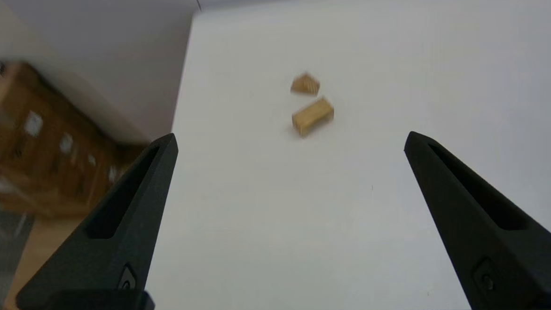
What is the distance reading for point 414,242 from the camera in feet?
1.270

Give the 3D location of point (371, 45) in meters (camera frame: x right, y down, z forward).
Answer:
(0.173, -0.197, 0.545)

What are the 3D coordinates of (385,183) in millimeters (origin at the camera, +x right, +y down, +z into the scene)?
(155, 40, 427)

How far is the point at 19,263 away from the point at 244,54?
1.356m

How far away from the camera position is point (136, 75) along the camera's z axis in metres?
0.871

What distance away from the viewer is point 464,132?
0.444 meters

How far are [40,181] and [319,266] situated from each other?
969 millimetres

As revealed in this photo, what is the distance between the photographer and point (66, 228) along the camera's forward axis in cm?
127.7

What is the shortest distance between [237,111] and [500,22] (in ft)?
1.587

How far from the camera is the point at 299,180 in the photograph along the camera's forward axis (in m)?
0.448

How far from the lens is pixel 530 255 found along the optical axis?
0.069 m

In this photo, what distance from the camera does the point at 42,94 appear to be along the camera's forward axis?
94.6cm

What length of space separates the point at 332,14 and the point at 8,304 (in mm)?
1537

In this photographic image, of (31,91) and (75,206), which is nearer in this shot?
(31,91)

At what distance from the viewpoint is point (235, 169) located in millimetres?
471

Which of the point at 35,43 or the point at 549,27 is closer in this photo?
the point at 549,27

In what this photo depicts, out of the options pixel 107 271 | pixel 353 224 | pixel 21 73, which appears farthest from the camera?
pixel 21 73
